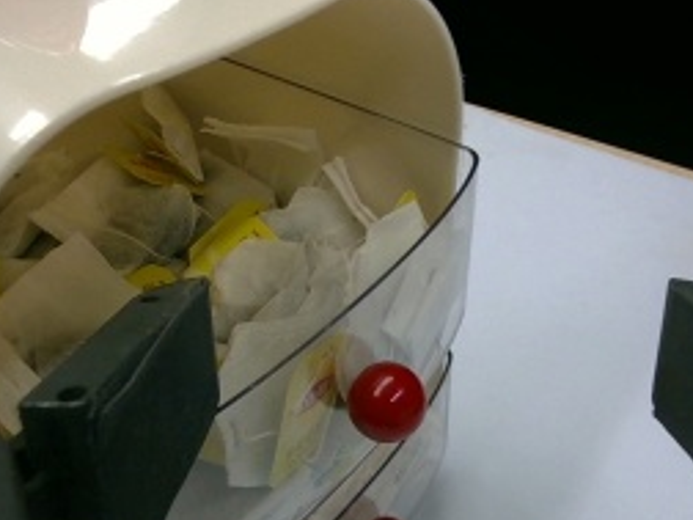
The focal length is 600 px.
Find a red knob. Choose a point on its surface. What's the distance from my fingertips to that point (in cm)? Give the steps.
Where the fingertips would meet: pixel (441, 309), depth ≈ 11.4 cm
Red knob: pixel (389, 394), depth ≈ 14.7 cm
Ahead = object depth - fingertip depth = 14.7 - 11.4 = 3.3 cm
Right of the fingertips ≈ -1.0 cm
Down from the fingertips ≈ 2.3 cm
Distance = sqrt(ahead^2 + right^2 + down^2) = sqrt(3.3^2 + (-1.0)^2 + 2.3^2) = 4.1 cm
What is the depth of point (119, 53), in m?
0.09
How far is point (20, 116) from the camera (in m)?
0.08
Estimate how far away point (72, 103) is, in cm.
8.0
